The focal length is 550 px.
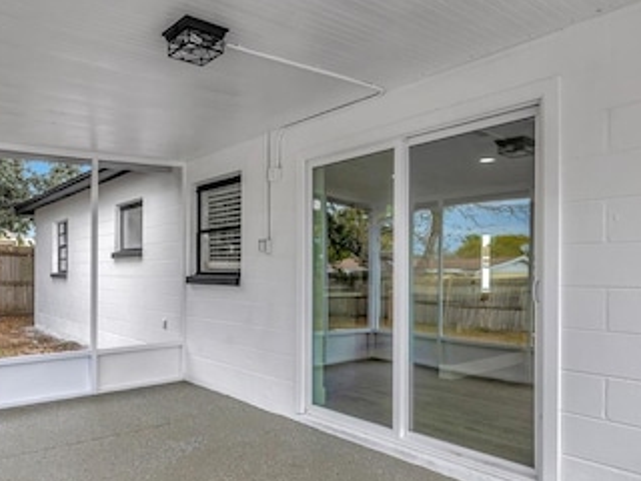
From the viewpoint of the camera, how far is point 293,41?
3.06 m

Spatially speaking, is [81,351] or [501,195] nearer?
[501,195]

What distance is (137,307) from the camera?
6.44m

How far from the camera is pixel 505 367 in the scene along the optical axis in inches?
156

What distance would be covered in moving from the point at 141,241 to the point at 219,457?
3.59 m

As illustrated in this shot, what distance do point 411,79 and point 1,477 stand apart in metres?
3.64

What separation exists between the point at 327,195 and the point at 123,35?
2.17m

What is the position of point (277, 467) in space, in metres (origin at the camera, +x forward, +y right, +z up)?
(3.44, -0.29, -1.48)

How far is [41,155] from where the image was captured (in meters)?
5.10

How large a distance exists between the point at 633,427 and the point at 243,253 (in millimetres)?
3460

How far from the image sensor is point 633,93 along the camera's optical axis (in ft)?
9.37

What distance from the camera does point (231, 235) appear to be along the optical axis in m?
5.47

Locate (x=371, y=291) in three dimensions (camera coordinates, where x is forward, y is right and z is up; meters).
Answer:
(4.22, 0.36, -0.40)

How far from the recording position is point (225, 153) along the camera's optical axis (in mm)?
5533

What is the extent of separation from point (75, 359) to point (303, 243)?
2.61m

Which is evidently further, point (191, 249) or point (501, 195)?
point (191, 249)

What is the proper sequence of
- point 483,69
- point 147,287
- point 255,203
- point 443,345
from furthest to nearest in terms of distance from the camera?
point 147,287 → point 255,203 → point 443,345 → point 483,69

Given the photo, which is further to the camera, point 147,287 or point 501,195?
point 147,287

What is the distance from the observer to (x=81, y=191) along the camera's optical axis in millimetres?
6984

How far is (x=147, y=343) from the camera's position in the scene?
19.4 ft

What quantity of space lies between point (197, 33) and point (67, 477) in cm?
268

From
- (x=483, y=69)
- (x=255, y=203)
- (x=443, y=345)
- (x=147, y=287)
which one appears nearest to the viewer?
(x=483, y=69)

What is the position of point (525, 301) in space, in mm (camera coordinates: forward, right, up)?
(3540, 1242, -390)
